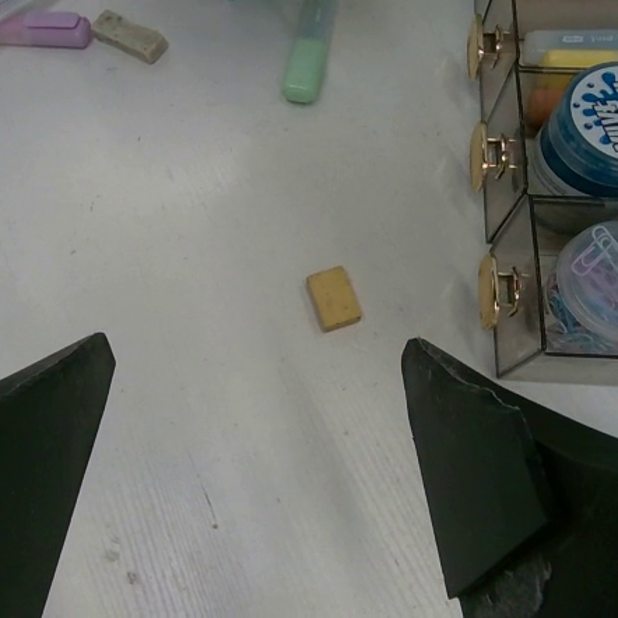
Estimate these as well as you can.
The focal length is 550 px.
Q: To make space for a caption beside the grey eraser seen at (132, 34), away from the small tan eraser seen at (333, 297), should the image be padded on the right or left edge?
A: left
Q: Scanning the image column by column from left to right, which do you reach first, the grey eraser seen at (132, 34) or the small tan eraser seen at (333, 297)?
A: the grey eraser
